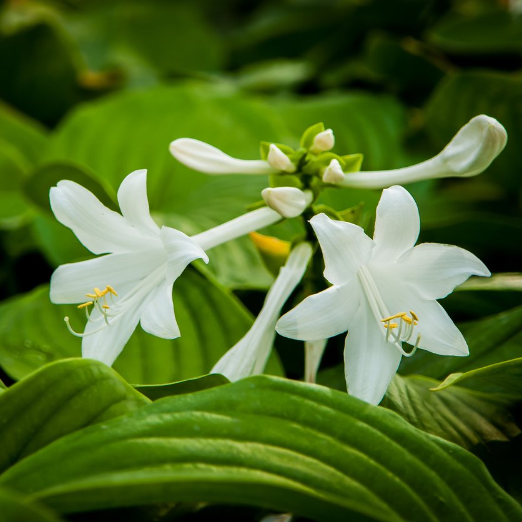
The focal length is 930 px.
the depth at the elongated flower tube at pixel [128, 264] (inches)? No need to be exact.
16 in
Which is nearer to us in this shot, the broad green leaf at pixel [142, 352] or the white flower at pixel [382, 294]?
The white flower
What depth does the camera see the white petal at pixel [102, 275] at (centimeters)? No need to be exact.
41 cm
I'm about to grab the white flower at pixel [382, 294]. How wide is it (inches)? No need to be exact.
3 in
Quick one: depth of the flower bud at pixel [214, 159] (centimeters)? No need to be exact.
42 cm
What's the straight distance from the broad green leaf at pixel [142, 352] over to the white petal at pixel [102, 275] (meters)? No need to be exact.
0.06 m
